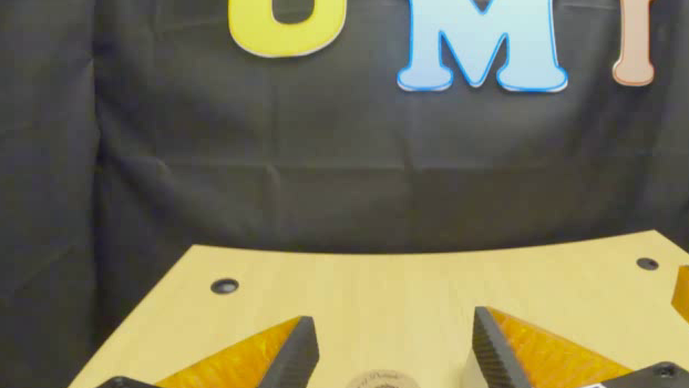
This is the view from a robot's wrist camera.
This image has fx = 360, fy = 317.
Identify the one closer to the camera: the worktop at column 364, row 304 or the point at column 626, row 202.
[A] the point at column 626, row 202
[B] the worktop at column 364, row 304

[B] the worktop at column 364, row 304

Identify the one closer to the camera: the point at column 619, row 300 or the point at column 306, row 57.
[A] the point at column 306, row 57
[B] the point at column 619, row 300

[B] the point at column 619, row 300

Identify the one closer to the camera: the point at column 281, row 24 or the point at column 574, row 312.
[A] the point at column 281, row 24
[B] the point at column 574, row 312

[B] the point at column 574, row 312

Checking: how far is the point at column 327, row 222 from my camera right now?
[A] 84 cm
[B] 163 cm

[A] 84 cm

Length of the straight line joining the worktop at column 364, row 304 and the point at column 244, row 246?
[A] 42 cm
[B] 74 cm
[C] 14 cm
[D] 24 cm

[A] 42 cm

